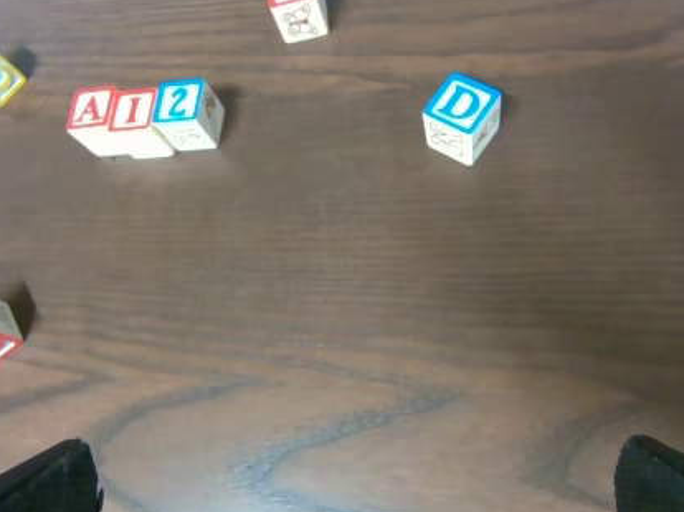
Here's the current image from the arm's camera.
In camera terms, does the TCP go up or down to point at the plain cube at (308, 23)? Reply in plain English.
That's a move up.
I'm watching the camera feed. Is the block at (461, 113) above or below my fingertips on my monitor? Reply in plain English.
In the photo, the block at (461, 113) is above the fingertips.
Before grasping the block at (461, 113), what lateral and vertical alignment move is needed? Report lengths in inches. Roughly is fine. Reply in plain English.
That's 2 inches to the right and 1 inch up.
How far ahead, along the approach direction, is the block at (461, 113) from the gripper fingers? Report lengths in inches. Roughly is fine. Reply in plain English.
About 8 inches along the axis.
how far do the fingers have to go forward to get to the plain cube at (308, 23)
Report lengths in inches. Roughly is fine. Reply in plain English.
12 inches along the approach axis.
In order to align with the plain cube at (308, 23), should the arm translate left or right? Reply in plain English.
Should be left.
